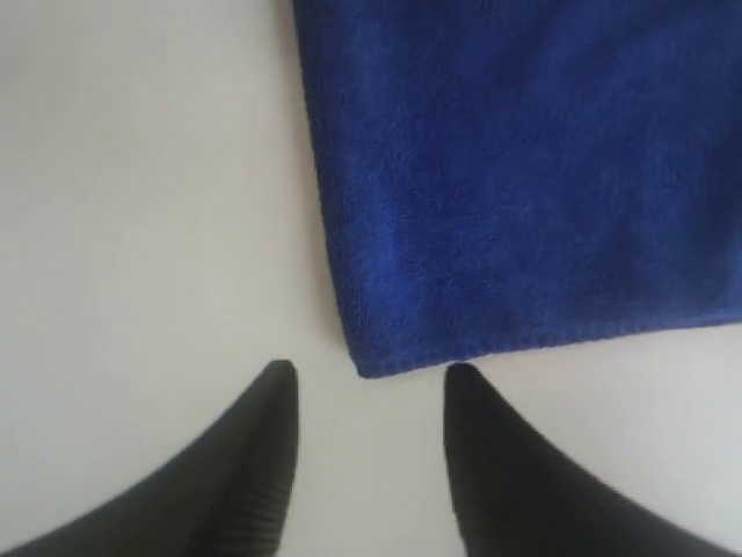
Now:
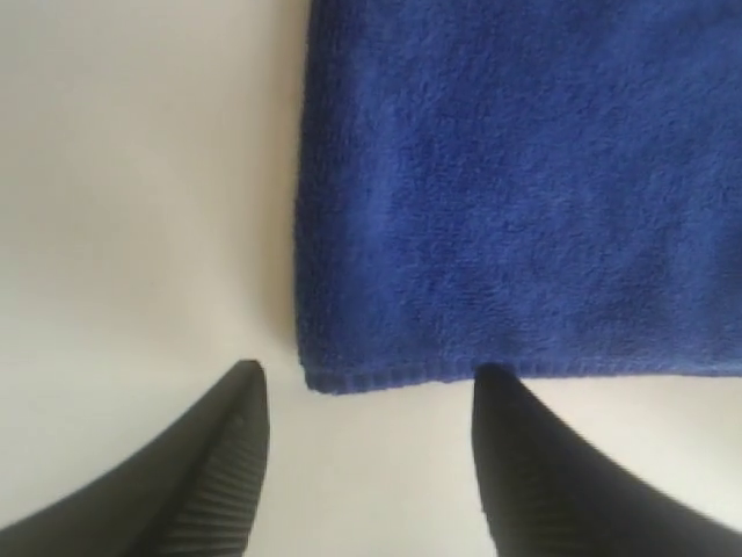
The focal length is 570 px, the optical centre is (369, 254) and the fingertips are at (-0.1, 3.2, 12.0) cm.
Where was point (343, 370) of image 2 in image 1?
[376, 360]
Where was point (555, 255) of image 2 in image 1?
[534, 251]
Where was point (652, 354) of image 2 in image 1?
[640, 315]
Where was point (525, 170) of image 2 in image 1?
[491, 193]
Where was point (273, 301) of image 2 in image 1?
[326, 311]
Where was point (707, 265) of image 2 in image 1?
[675, 235]
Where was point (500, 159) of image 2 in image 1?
[468, 190]
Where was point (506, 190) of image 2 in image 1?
[479, 211]
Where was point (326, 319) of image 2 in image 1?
[358, 327]
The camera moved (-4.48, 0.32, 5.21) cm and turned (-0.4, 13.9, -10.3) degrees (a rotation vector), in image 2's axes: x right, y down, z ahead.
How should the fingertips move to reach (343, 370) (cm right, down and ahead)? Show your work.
Same point in image 1: (376, 360)
Lens distortion: small
Corrected for the turn = (376, 360) rotated by (0.4, -13.9, 10.3) degrees = (217, 346)
Disparity in x = 217 - 343 = -126 px
Pixels from centre = 217 - 369 = -152 px
Depth = (focal length * move right - pixels from centre * move ahead) / disparity = (570 * (-4.48) - (-152) * 5.21) / (-126) = (-2553.6 - (-791.92)) / (-126) = -1761.68 / (-126) = 14.0 cm
Right of the camera = (x - centre x) * depth / focal length = (343 - 369) * 14.0 / 570 = -0.6 cm
Down from the camera = (y - centre y) * depth / focal length = (370 - 254) * 14.0 / 570 = 2.8 cm
From the fingertips = (right, down, depth) - fingertips = (-0.6, 2.8, 14.0) - (-0.1, 3.2, 12.0) = (-0.5, -0.4, 2.0) cm
Between the fingers? no
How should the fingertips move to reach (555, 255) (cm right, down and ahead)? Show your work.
Same point in image 1: (534, 251)
Lens distortion: small
Corrected for the turn = (534, 251) rotated by (0.4, -13.9, 10.3) degrees = (390, 263)
Disparity in x = 390 - 555 = -165 px
Pixels from centre = 390 - 369 = 21 px
Depth = (focal length * move right - pixels from centre * move ahead) / disparity = (570 * (-4.48) - 21 * 5.21) / (-165) = (-2553.6 - 109.41) / (-165) = -2663.01 / (-165) = 16.1 cm
Right of the camera = (x - centre x) * depth / focal length = (555 - 369) * 16.1 / 570 = 5.3 cm
Down from the camera = (y - centre y) * depth / focal length = (255 - 254) * 16.1 / 570 = 0.0 cm
From the fingertips = (right, down, depth) - fingertips = (5.3, 0.0, 16.1) - (-0.1, 3.2, 12.0) = (5.4, -3.2, 4.1) cm
Between the fingers? no
